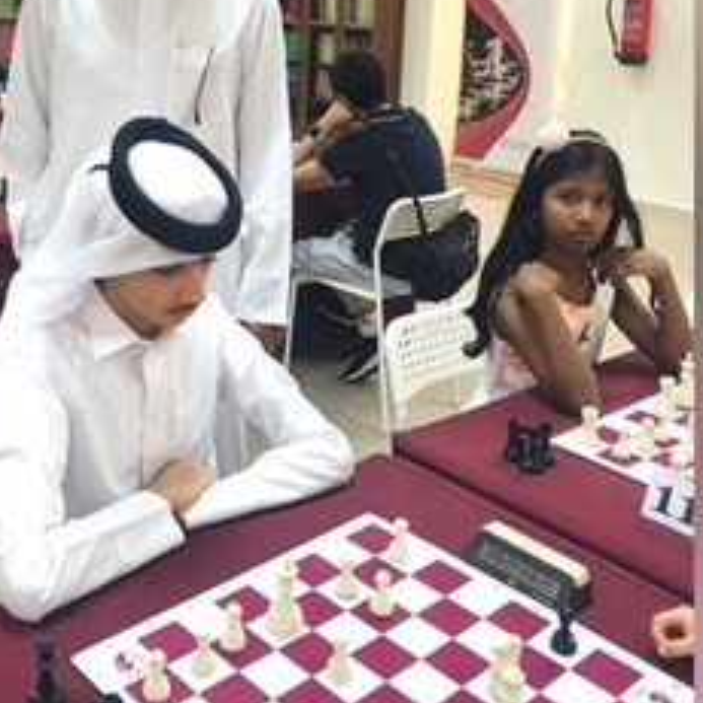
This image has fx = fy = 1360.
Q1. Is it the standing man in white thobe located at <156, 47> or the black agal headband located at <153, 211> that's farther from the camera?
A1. the standing man in white thobe

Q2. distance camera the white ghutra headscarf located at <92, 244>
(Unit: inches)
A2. 72.3 inches

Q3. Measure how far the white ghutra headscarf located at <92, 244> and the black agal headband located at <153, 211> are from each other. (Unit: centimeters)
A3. 11.6 centimeters

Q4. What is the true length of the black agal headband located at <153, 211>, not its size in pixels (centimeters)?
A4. 20.2 centimeters

